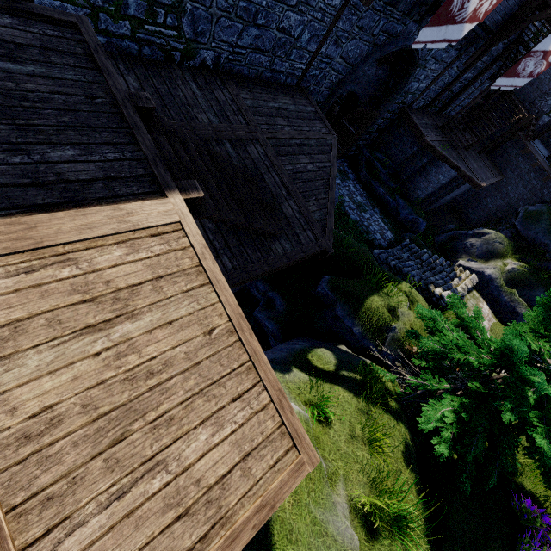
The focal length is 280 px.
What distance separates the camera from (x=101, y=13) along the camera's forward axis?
18.7ft

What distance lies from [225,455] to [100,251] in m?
2.12

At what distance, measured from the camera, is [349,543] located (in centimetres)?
357

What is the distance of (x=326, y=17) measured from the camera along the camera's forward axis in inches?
330

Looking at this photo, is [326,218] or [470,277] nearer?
[326,218]

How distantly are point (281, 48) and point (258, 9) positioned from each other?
1.52m

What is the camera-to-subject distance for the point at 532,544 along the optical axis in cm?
470

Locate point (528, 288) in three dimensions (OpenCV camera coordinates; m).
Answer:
(15.56, 0.82, 16.97)

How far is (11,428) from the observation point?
1801mm

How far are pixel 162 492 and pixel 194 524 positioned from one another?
0.34 m

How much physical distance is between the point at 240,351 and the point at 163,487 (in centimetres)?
120

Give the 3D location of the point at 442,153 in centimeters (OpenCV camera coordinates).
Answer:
(974, -712, 1611)

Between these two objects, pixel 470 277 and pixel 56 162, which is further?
pixel 470 277

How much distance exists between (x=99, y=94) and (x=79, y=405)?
3.37 meters

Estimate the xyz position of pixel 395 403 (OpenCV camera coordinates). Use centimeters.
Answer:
(261, 278, 599)

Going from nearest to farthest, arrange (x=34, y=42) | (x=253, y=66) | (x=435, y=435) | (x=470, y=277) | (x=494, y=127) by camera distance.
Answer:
(x=34, y=42), (x=435, y=435), (x=253, y=66), (x=470, y=277), (x=494, y=127)

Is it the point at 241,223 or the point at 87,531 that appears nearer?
the point at 87,531

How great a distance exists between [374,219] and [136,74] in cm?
1324

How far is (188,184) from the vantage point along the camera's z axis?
11.0 ft

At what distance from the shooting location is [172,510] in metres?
2.03

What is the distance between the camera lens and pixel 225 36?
7.38 metres

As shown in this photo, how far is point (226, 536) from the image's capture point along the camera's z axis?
6.89ft

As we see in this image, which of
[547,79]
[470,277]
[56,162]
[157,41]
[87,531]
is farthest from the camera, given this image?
[547,79]
